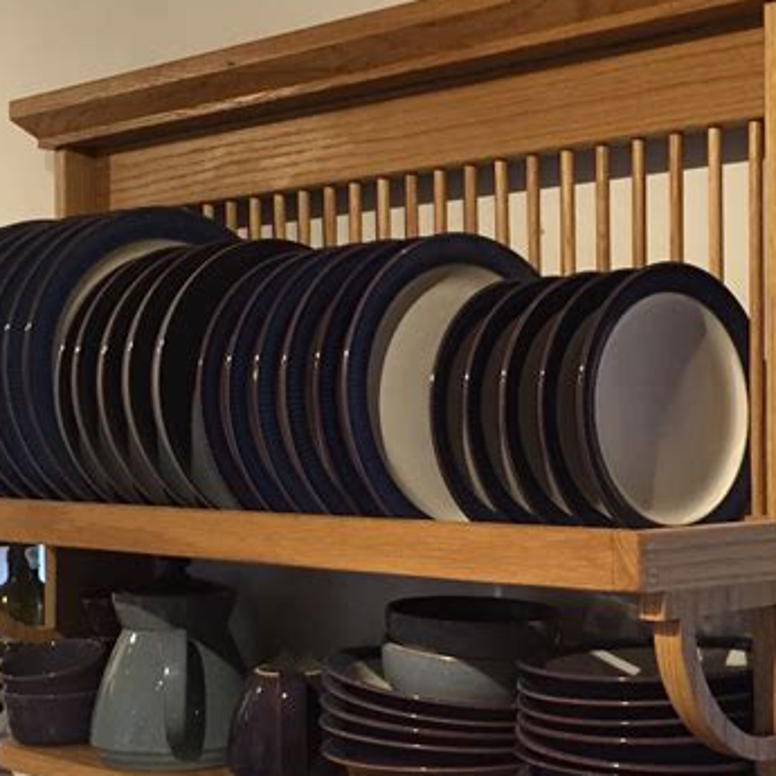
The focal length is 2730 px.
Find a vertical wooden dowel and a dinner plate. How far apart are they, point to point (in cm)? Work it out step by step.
Vertical wooden dowel: pixel (756, 309), depth ≈ 215.0 cm
Dinner plate: pixel (64, 304), depth ≈ 249.9 cm
Difference across the image ≈ 59.4 cm
Depth difference = 249.9 − 215.0 = 34.9 cm
Total distance = √(difference across the image² + depth difference²) = √(59.4² + 34.9²) = 68.9 cm
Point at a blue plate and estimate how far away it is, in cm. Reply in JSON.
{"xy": [374, 365], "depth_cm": 223.7}
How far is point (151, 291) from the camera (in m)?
2.39
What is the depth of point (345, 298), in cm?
223.9
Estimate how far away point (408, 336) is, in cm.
225.7
